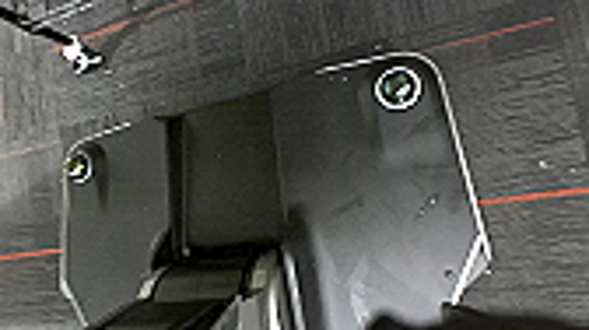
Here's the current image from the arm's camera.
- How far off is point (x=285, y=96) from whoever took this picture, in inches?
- Estimated at 18.0 inches.
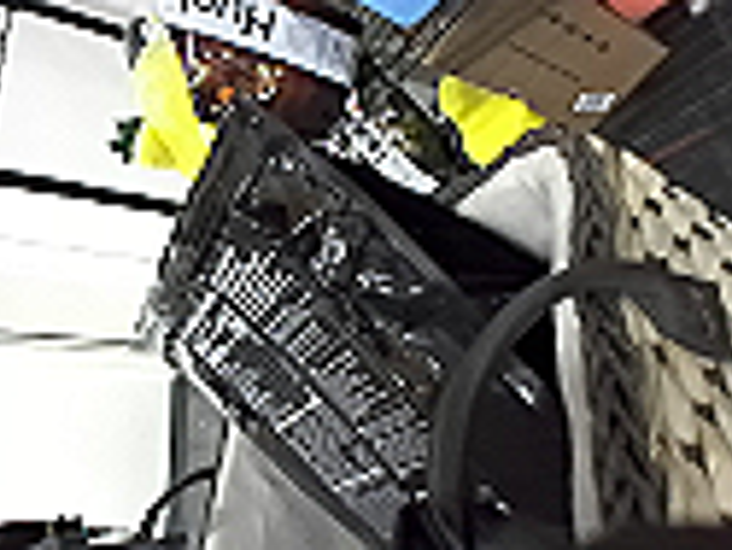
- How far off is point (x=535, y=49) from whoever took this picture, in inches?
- Estimated at 25.2 inches.
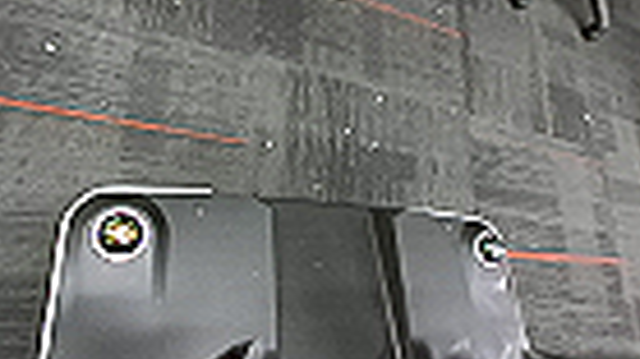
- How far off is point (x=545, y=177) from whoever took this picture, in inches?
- Estimated at 49.5 inches.
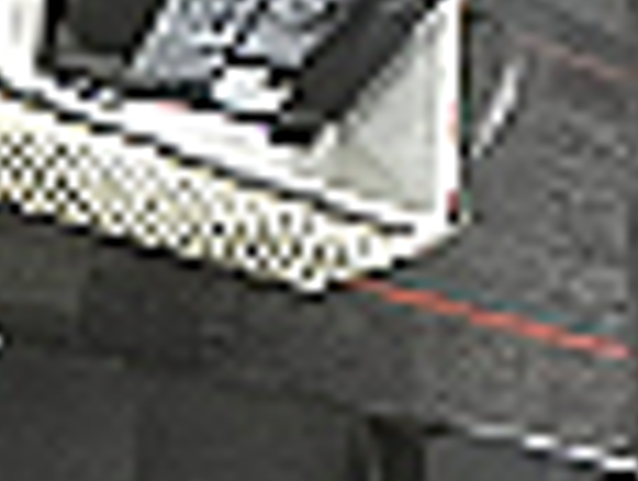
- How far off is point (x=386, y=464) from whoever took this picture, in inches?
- Estimated at 24.8 inches.
